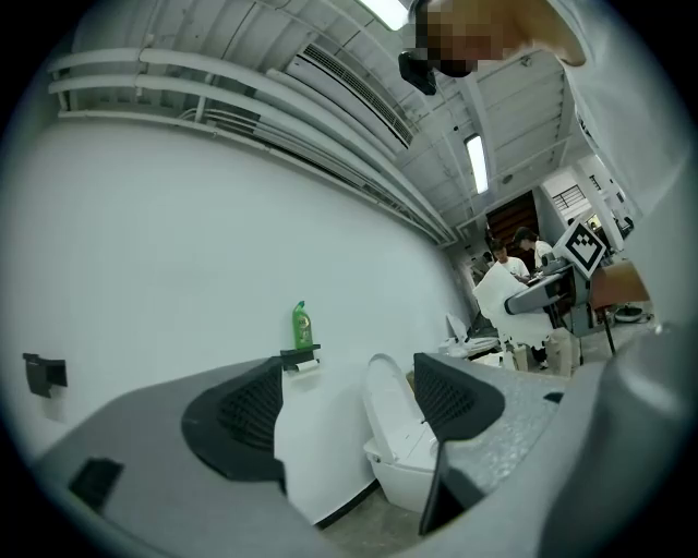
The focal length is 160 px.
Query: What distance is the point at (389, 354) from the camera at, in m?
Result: 1.170 metres from the camera.
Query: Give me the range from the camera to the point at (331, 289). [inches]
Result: Close to 41.1 inches.
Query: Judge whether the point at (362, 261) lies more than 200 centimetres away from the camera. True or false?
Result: false
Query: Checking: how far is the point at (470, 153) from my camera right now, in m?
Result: Roughly 1.357 metres from the viewpoint.
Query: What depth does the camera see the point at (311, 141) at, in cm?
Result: It's about 111.1 centimetres away.
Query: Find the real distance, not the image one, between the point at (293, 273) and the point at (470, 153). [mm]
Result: They're about 2240 millimetres apart.
